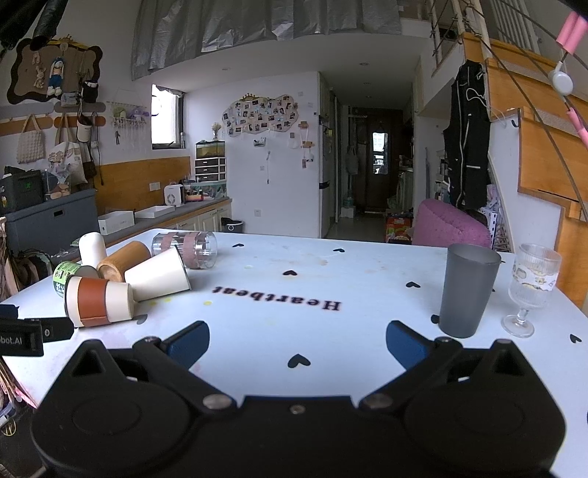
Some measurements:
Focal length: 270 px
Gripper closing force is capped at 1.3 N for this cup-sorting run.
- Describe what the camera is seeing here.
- A gripper faces a white table with a group of cups, mostly on their sides, at the left and two upright drinking vessels at the right, with a tall living space and a staircase behind.
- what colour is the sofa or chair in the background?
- Pinkish purple
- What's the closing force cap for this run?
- The gripper closing force is capped at 1.3 N.
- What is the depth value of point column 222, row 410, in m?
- The range from the camera to point column 222, row 410 is 0.052 meters.
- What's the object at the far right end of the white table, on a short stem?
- A clear stemmed glass
